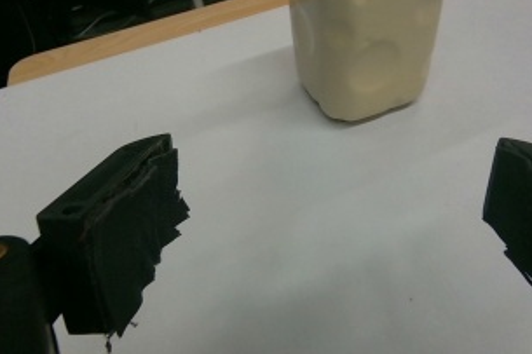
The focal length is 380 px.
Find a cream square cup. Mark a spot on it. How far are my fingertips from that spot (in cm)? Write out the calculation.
Where the fingertips would meet: pixel (328, 170), depth ≈ 11.4 cm
Cream square cup: pixel (365, 13), depth ≈ 20.6 cm
Ahead = object depth - fingertip depth = 20.6 - 11.4 = 9.2 cm
Right of the fingertips ≈ 2.8 cm
Down from the fingertips ≈ -8.0 cm
Straight-line distance = √(ahead² + right² + down²) = √(9.2² + 2.8² + (-8.0)²) = 12.5 cm
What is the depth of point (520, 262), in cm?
8.3
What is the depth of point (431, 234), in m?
0.205
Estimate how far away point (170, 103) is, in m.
0.309
